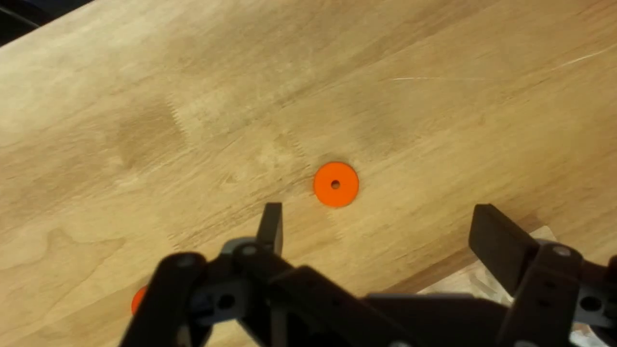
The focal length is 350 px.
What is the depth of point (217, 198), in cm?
29.9
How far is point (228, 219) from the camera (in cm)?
30.0
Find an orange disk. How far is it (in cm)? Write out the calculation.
Position in the image: (337, 182)
Edge pixels: (313, 184), (358, 184)
Apparent size = 358 − 313 = 45 px
Real size ≈ 3.7 cm
Distance from the camera = focal length × real size / apparent size = 350 × 3.7 / 45 = 28.8 cm
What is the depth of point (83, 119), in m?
0.296
